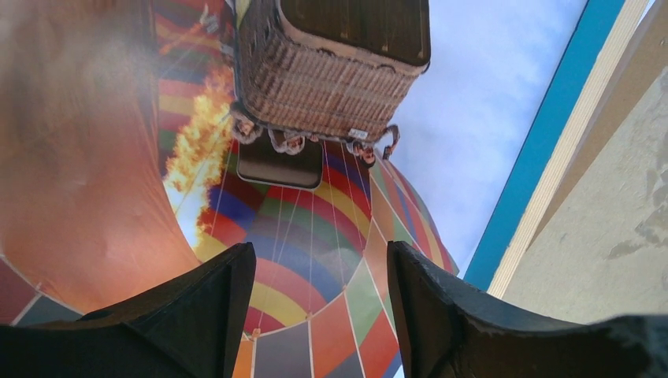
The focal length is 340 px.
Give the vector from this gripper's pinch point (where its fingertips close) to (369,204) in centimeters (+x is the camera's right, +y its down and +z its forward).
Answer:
(2.5, -1.8, 3.7)

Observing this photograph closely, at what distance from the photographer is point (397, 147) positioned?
0.180 meters

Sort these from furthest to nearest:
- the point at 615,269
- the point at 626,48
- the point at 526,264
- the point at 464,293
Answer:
the point at 615,269
the point at 526,264
the point at 626,48
the point at 464,293

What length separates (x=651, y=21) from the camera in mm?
197

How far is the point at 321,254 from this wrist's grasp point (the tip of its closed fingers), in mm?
40

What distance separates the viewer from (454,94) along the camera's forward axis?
17.9 centimetres

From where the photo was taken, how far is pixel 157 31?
13.6cm

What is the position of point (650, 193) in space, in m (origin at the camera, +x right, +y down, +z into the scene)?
(0.230, 0.001, 0.247)

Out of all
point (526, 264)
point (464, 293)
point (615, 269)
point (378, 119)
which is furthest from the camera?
point (615, 269)

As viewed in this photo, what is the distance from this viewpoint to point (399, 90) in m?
0.171

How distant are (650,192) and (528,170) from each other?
5.23 inches

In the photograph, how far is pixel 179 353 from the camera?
78 millimetres

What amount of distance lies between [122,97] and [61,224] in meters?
0.063

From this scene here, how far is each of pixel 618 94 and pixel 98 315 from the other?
0.913 ft

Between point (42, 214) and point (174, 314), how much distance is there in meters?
0.115

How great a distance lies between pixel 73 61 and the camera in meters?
0.131

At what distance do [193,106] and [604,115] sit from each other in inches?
9.45

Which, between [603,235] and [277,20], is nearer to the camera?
[277,20]

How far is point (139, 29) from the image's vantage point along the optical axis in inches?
5.28

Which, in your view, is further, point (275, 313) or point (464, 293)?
point (275, 313)

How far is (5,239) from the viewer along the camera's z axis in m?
0.143

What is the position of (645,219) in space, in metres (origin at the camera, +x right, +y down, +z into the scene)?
(0.234, 0.021, 0.255)

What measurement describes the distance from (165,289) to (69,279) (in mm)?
104

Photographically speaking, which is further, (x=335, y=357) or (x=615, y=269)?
(x=615, y=269)

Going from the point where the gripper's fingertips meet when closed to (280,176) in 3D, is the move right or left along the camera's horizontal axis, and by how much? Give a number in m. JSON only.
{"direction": "left", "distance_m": 0.021}

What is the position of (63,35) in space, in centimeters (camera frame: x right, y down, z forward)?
(-10.5, -6.0, 12.8)

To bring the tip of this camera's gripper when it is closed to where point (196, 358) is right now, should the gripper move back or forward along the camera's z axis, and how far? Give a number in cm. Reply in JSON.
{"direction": "back", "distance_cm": 6.0}
